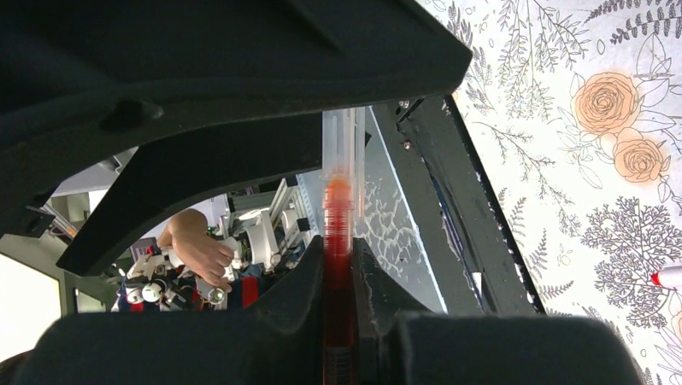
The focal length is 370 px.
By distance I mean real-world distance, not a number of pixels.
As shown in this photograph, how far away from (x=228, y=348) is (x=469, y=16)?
1.163ft

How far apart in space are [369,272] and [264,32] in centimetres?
6.2

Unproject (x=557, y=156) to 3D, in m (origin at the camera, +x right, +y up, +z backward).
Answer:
(0.159, 0.026, -0.269)

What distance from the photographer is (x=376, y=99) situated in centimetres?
8.5

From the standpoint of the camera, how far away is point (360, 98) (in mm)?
83

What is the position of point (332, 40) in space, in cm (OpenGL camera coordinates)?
(-0.2, 3.4, -8.2)

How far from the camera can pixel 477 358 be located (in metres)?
0.031

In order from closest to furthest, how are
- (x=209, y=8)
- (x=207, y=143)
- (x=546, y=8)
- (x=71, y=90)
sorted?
(x=71, y=90), (x=209, y=8), (x=207, y=143), (x=546, y=8)

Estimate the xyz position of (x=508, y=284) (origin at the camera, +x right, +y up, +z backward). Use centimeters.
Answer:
(15.1, -8.3, -33.0)

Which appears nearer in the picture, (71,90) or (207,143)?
(71,90)

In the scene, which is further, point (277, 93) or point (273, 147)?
point (273, 147)

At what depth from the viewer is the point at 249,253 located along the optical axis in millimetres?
1088

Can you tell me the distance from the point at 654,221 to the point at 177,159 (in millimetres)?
266

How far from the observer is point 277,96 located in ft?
0.240

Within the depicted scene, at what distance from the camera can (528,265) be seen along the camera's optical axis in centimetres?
30.9

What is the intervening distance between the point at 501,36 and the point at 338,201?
0.250 meters

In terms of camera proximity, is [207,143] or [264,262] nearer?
[207,143]

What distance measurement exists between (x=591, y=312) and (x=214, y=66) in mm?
305

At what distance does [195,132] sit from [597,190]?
0.834ft

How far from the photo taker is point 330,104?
8.1 centimetres

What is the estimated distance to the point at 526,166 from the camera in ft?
0.967

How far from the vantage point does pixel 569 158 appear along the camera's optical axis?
262 millimetres

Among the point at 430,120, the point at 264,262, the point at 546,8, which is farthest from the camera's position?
the point at 264,262
